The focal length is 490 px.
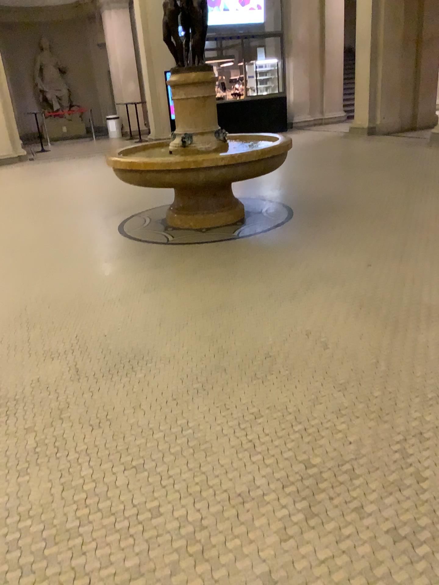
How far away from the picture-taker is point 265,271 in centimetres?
374

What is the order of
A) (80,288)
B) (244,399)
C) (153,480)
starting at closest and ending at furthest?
1. (153,480)
2. (244,399)
3. (80,288)

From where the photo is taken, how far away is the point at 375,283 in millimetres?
3363

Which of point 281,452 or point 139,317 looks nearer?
point 281,452

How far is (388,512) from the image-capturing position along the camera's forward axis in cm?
162

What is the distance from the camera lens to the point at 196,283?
3.64 meters

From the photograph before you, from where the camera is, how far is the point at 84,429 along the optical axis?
2160 mm

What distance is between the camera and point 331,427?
6.68 ft

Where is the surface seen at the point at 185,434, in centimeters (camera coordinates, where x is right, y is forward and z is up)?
(-14, 207, -63)

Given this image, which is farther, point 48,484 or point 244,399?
point 244,399

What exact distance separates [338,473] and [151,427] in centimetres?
82

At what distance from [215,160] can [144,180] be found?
0.69 m

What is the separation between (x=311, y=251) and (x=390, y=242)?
2.28 feet

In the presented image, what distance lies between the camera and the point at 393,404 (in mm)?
2143

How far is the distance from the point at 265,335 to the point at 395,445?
106 centimetres

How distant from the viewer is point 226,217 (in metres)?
4.78

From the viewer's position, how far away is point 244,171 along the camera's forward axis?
4648mm

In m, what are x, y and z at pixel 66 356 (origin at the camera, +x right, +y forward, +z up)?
(-0.88, 2.80, -0.41)

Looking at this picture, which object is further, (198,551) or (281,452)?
(281,452)

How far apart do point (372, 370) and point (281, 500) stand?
0.95m

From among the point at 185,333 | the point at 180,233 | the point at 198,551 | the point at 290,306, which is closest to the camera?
the point at 198,551

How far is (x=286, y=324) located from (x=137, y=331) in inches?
36.0

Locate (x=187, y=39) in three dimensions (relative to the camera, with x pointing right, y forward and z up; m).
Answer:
(-0.31, 4.80, 2.44)
